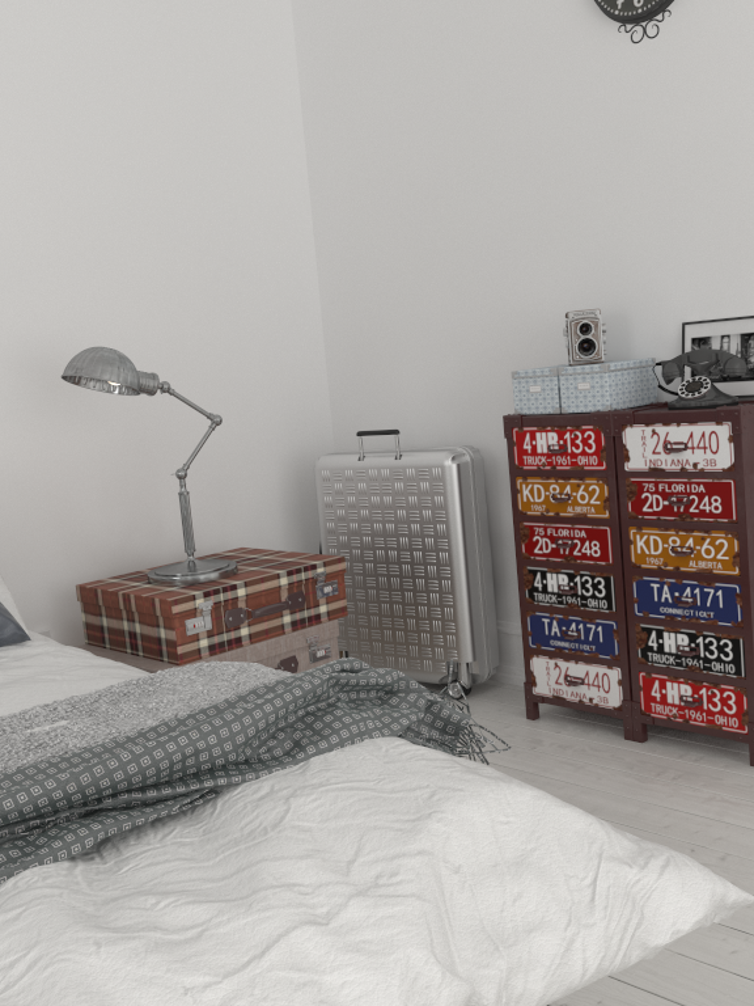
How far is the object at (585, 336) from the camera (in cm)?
335.4
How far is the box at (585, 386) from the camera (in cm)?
338.2
